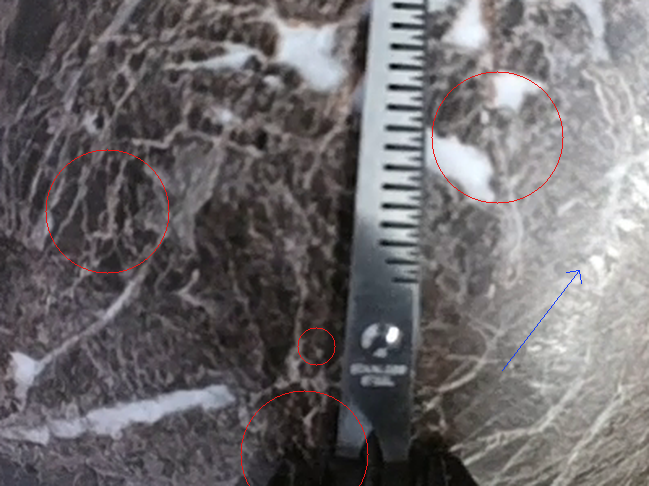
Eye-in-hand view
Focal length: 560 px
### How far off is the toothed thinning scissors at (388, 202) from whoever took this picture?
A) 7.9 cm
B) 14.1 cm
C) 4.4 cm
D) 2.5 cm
A

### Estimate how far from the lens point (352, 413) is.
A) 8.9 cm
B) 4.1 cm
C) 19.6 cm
A

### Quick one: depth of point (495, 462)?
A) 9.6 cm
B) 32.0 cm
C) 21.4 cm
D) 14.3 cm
A

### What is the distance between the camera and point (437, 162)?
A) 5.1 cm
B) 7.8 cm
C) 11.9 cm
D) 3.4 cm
B

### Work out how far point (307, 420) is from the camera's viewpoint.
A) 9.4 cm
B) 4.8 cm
A

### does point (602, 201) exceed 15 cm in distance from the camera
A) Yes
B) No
B

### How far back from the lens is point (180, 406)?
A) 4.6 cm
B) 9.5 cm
B

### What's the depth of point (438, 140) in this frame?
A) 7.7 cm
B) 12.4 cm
A

